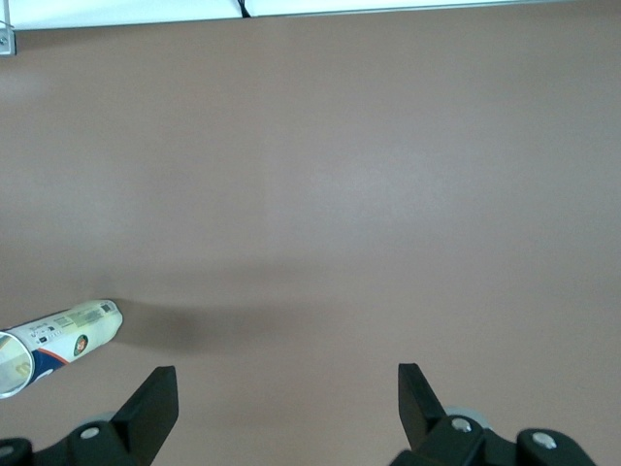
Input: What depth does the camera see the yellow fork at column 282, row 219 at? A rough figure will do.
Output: I don't see a yellow fork.
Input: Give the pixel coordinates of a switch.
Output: I'd need a view that shows the switch, and this one doesn't.
